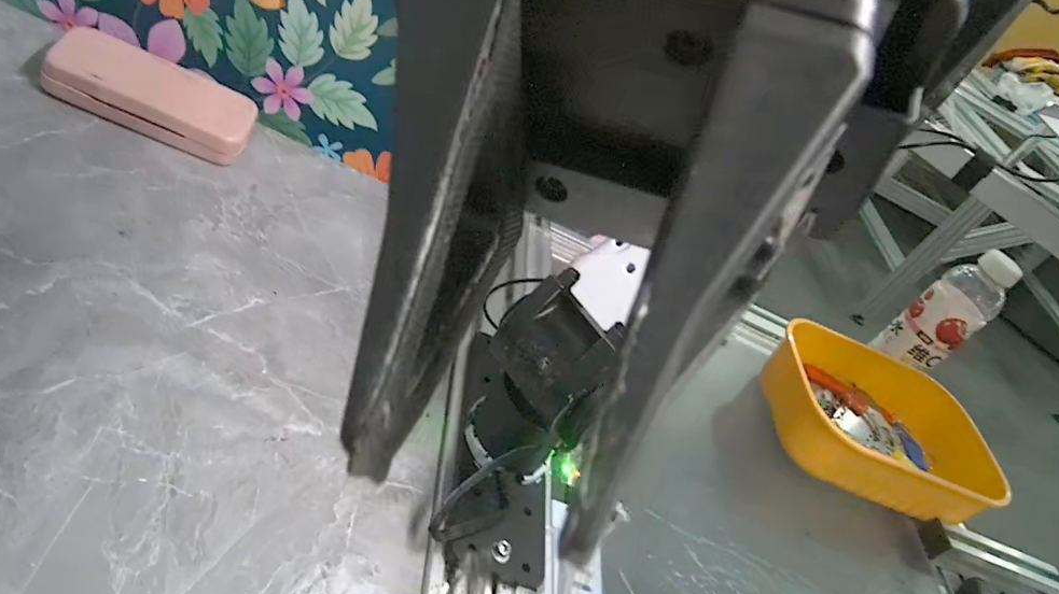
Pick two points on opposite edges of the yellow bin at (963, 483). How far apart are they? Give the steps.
Real size ~ 26.1 cm
Edge pixels: (762, 373), (1010, 493)
Apparent size = sqrt((1010 - 762)**2 + (493 - 373)**2) = 276 px
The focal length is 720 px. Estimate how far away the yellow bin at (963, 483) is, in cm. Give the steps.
Depth = focal length * real size / apparent size = 720 * 26.1 / 276 = 68.1 cm
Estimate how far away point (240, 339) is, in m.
0.515
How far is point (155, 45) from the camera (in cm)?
73.1
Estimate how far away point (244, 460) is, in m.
0.455
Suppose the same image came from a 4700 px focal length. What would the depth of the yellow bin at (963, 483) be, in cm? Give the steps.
Depth = focal length * real size / apparent size = 4700 * 26.1 / 276 = 444.5 cm
